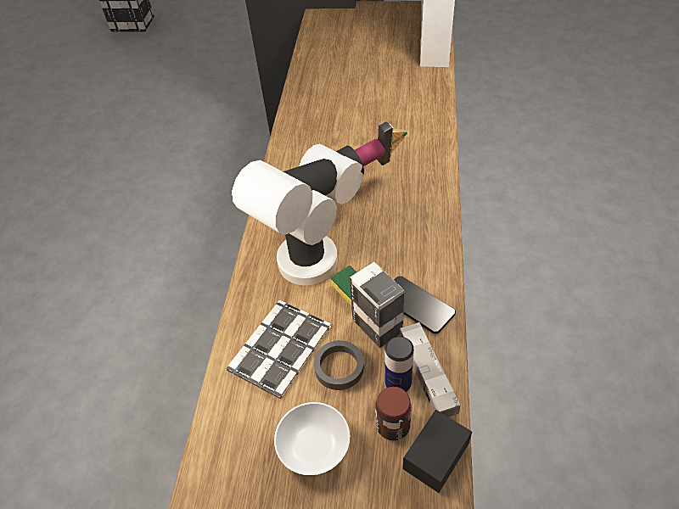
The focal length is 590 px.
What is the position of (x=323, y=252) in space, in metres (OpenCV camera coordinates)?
(-0.036, -0.005, 1.370)

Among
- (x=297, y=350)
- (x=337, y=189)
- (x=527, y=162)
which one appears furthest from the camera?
(x=527, y=162)

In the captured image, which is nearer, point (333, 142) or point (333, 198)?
point (333, 198)

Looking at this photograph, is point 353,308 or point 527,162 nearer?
point 353,308

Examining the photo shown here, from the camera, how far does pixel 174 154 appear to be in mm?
2657

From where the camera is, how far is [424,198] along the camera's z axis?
4.987 ft

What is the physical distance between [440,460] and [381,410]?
0.132m

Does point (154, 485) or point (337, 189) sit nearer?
point (337, 189)

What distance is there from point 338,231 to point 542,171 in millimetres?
1322

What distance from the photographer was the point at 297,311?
51.28 inches

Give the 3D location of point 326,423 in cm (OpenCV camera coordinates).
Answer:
(-2.5, 32.2, 113.2)

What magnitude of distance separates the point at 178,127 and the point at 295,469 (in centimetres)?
209.4

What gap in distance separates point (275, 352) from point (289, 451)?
21.7 centimetres

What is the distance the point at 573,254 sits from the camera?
2157 mm

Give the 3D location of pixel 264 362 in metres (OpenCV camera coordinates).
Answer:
(-0.155, 0.223, 1.225)

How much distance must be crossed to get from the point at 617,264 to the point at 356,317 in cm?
128.1

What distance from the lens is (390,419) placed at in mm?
1045

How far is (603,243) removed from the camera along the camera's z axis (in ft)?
7.152

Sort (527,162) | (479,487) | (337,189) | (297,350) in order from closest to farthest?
(297,350) → (337,189) → (479,487) → (527,162)

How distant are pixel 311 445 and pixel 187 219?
148.2 centimetres

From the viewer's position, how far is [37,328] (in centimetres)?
208.1

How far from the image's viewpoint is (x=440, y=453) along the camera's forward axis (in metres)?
1.036

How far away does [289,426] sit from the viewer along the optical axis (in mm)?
1124
